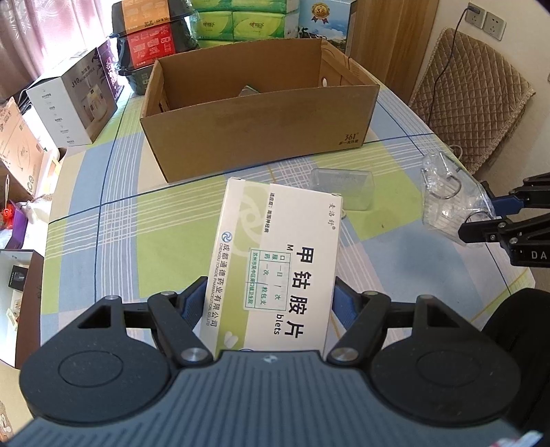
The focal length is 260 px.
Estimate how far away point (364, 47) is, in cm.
71.3
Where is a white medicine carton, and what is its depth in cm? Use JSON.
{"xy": [270, 287], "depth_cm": 13.4}
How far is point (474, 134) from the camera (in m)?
0.646
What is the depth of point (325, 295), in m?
0.135
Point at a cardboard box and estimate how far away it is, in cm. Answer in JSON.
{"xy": [199, 128], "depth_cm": 30.9}
